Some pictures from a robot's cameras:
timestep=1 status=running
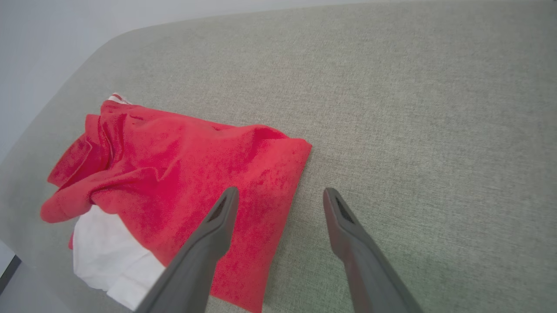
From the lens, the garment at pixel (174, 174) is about 16 cm away.
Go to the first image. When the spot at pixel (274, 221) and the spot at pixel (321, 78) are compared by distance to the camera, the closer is the spot at pixel (274, 221).
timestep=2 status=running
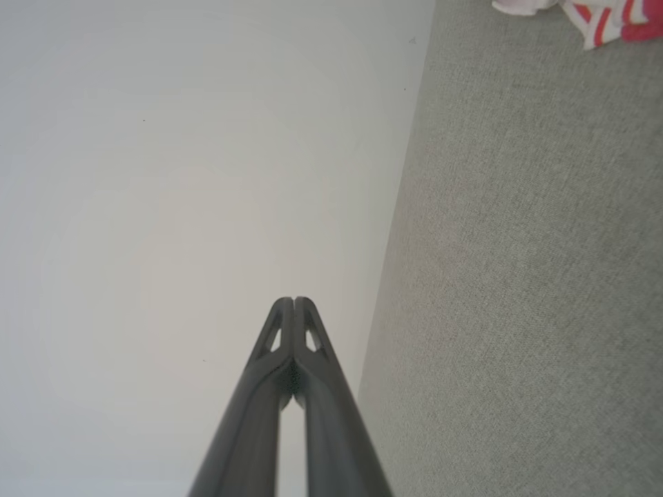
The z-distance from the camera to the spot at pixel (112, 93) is 47 cm.
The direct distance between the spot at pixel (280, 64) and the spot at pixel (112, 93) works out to 26 cm.
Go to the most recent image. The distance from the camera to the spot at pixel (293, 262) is 67 cm.
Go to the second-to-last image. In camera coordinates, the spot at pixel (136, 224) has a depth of 15 cm.
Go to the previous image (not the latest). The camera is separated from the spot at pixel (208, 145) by 16 cm.
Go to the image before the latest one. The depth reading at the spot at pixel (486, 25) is 21 cm.
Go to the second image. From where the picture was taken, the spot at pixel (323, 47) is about 51 cm away.
